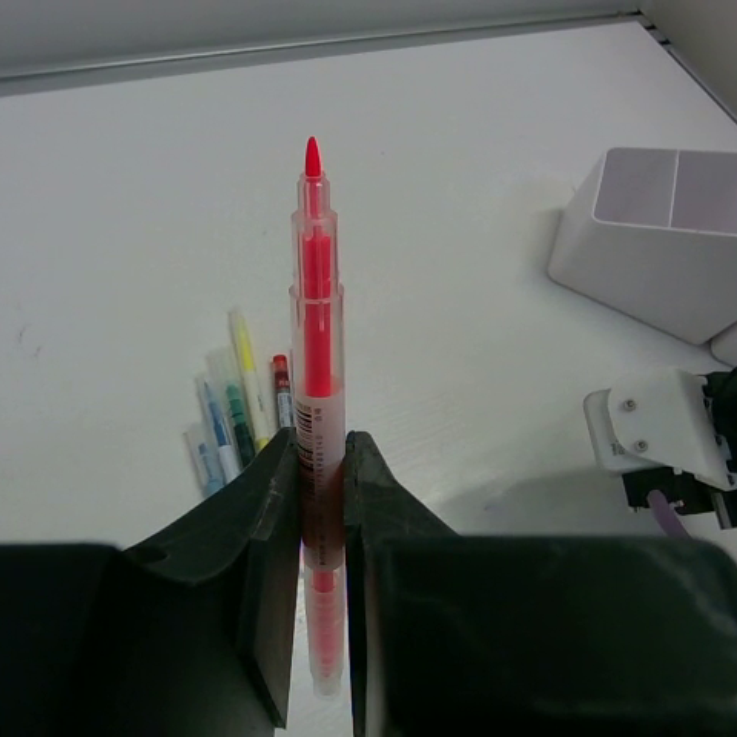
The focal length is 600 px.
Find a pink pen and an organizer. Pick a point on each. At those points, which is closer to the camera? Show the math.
Pink pen: at (317, 292), depth ≈ 10.5 cm
Organizer: at (668, 231), depth ≈ 40.7 cm
Compare the depths: 10.5 < 40.7
Closer to the camera: pink pen
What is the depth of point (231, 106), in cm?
50.8
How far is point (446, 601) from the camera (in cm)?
3.3
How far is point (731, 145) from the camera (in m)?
0.635
